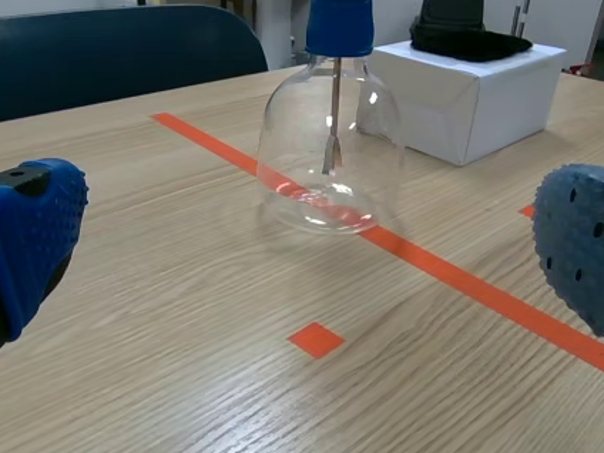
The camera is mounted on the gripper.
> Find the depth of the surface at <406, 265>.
34.0 cm
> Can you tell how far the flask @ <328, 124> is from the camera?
31.4 cm
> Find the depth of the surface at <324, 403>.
24.6 cm
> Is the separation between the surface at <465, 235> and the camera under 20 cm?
No
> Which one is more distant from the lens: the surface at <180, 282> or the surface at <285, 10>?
The surface at <285, 10>
